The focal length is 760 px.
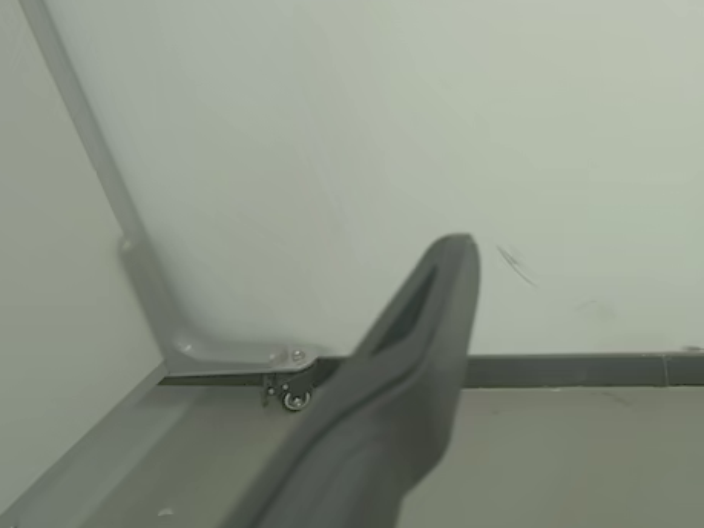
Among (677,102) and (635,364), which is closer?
(677,102)

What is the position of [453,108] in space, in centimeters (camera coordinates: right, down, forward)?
(10.6, -16.5, 81.8)

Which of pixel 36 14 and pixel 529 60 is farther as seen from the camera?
pixel 36 14

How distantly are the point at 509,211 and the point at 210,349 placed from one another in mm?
490

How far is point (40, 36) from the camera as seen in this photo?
102.4 cm

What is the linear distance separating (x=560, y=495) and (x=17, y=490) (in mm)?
579

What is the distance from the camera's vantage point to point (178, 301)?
1138 mm

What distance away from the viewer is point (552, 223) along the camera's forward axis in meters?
0.82

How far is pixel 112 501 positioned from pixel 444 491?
42.5 centimetres

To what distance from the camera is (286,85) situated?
0.90m

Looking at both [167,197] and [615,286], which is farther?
[167,197]

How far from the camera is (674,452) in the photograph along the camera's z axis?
2.539 ft

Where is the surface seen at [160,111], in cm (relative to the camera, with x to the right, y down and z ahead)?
(-21.1, -17.7, 100.1)

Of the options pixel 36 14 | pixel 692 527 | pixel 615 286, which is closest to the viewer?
pixel 692 527

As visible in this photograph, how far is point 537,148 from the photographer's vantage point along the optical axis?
791 mm

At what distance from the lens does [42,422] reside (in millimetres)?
975

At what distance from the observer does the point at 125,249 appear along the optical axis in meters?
1.10

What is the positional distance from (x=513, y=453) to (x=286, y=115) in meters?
0.46

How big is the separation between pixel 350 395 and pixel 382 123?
0.80m

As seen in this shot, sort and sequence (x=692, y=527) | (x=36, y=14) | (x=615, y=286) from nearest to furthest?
(x=692, y=527) → (x=615, y=286) → (x=36, y=14)

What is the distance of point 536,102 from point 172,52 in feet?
1.38

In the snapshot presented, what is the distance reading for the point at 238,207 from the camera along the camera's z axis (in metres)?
1.02

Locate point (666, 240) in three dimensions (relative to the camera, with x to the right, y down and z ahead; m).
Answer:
(0.331, -0.028, 0.769)
